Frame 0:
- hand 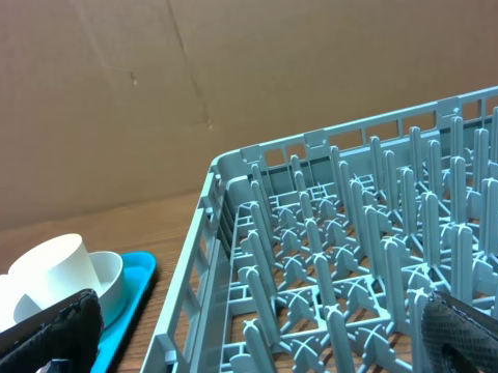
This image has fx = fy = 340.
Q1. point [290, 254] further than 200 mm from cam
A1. Yes.

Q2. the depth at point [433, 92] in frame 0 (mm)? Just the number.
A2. 543

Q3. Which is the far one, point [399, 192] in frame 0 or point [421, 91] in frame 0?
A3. point [421, 91] in frame 0

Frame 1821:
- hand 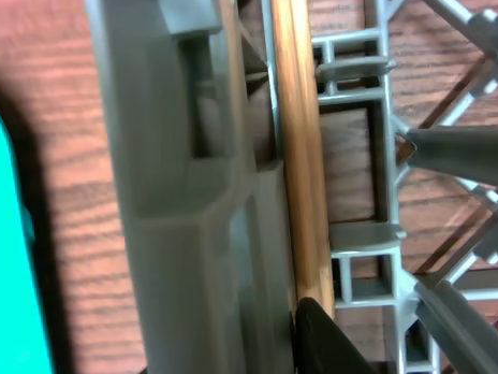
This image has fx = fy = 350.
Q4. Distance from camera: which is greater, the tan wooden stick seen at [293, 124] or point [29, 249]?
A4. point [29, 249]

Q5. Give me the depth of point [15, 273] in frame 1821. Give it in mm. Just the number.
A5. 158

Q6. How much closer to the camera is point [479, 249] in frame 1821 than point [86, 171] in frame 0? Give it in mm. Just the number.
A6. 553

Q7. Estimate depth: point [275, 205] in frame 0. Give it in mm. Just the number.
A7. 504

